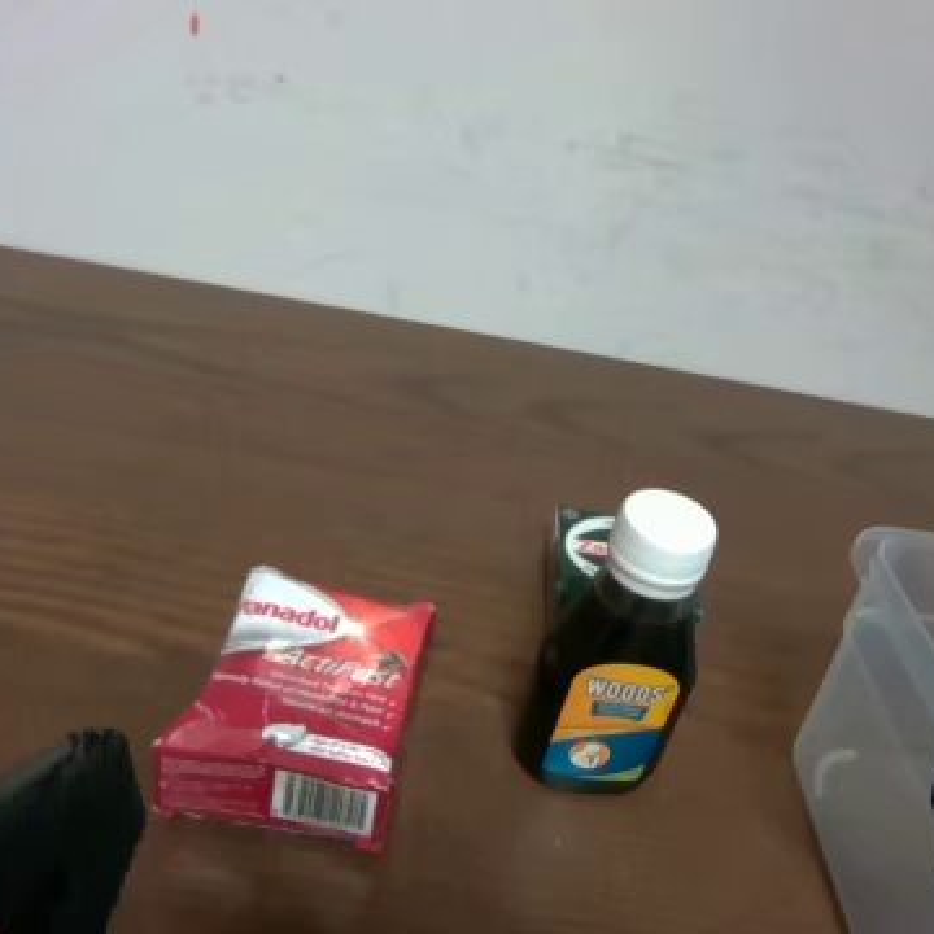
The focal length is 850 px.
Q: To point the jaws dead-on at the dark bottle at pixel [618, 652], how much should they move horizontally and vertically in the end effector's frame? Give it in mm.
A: right 32 millimeters, down 92 millimeters
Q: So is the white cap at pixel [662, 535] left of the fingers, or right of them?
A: right
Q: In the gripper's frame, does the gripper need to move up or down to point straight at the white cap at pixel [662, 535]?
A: down
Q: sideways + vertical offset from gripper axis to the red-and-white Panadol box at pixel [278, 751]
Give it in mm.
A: left 69 millimeters, down 110 millimeters
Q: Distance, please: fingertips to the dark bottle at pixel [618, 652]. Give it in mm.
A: 168 millimeters
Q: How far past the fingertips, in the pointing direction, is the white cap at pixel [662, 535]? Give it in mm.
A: 141 millimeters
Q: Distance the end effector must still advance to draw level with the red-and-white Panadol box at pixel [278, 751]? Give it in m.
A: 0.113 meters
